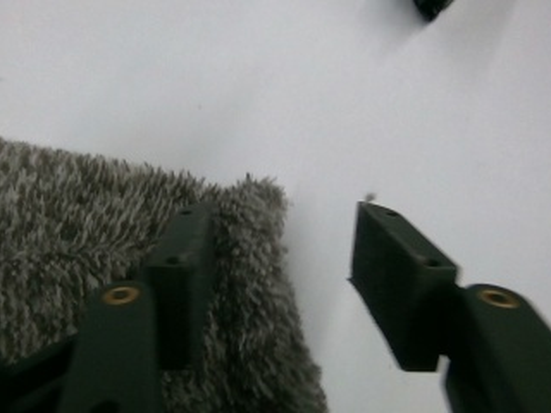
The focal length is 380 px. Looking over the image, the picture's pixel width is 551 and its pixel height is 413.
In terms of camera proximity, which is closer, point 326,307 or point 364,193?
point 326,307

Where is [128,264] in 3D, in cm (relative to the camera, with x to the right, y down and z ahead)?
(-3.9, 1.5, 9.6)

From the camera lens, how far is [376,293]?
9.1 cm

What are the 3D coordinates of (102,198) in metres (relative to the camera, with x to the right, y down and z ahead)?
(-0.056, -0.002, 0.117)

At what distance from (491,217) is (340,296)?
87 millimetres

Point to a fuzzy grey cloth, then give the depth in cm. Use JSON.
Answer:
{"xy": [16, 233], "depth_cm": 10.8}

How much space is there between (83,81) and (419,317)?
0.15 meters

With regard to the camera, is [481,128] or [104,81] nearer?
[104,81]

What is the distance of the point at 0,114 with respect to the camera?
138 millimetres

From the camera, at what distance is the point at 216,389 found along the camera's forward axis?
0.09m

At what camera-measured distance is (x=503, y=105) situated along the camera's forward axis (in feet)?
0.68

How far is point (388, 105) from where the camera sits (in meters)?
0.19

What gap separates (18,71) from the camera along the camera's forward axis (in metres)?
0.15

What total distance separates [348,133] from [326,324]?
0.09 m

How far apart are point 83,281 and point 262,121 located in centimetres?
10.3

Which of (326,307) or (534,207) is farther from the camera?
(534,207)

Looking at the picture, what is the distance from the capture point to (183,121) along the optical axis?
157 millimetres

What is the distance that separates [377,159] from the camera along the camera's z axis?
0.573 ft
